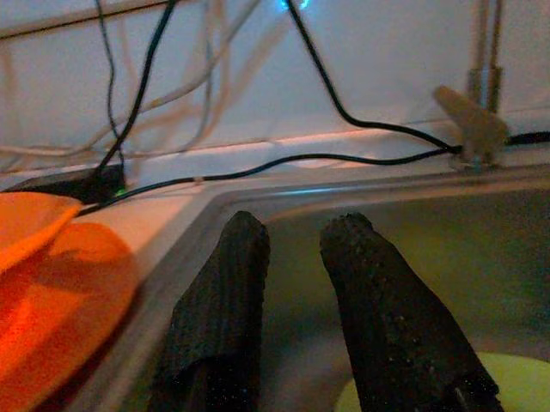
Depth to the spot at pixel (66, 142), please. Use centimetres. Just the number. 42.8
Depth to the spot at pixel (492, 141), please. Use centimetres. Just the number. 28.6
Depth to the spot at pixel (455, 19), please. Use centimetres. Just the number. 31.5
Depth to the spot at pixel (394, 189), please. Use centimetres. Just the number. 31.9
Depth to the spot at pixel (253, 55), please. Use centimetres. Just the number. 35.5
